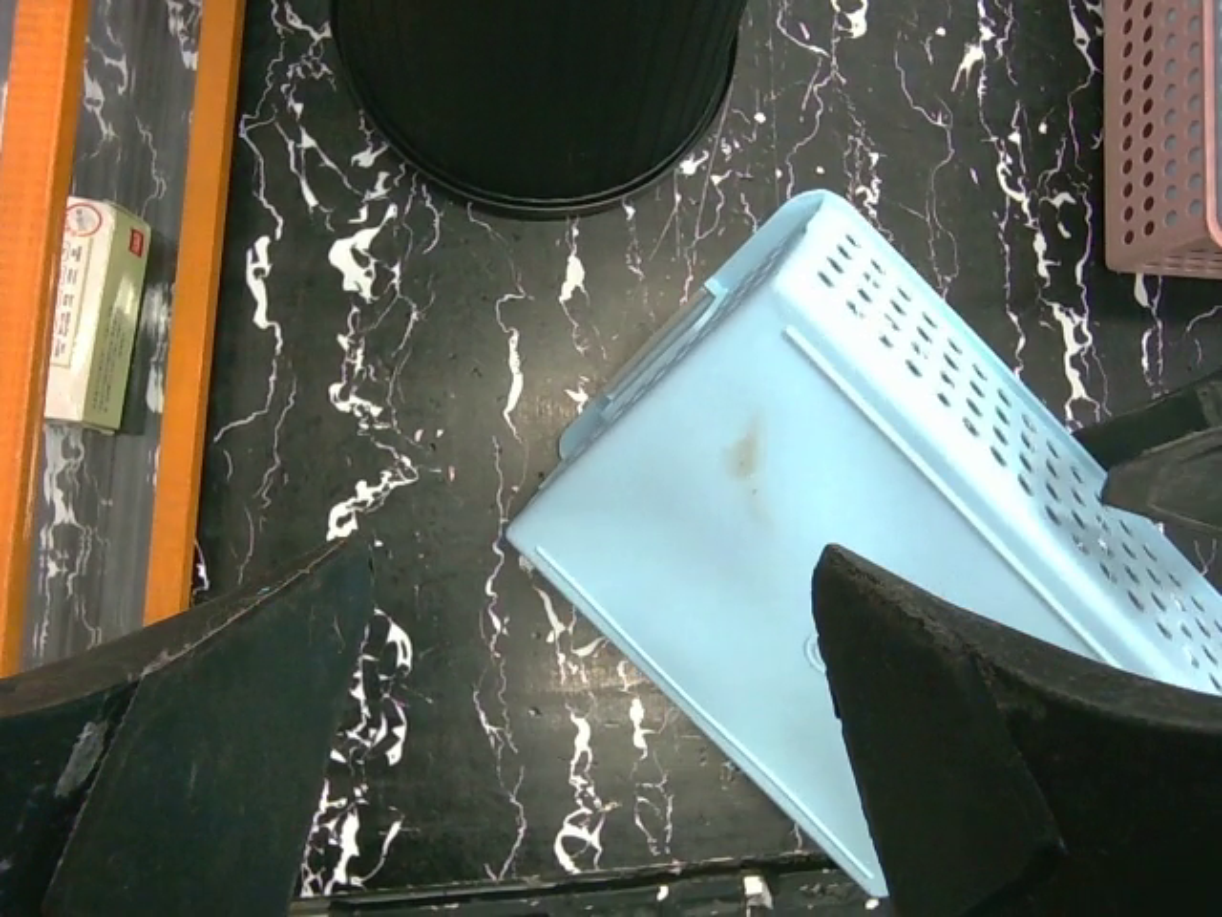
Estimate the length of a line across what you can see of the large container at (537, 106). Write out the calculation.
Physical span ≈ 20.4 cm
Opposite edges: (365, 108), (718, 108)
Apparent span = 718 − 365 = 353 px
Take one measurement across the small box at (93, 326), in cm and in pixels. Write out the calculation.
Physical span ≈ 11.0 cm
Opposite edges: (80, 423), (111, 203)
Apparent span = √((111 − 80)² + (423 − 203)²) = 222 px
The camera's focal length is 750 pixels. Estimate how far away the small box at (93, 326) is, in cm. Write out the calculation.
Distance = focal length × physical span ÷ apparent span = 750 × 11.0 ÷ 222 = 37.2 cm
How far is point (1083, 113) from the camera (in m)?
0.48
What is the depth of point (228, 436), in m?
0.41
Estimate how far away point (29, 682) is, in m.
0.08
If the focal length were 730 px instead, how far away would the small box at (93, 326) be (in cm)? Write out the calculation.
Distance = focal length × physical span ÷ apparent span = 730 × 11.0 ÷ 222 = 36.2 cm
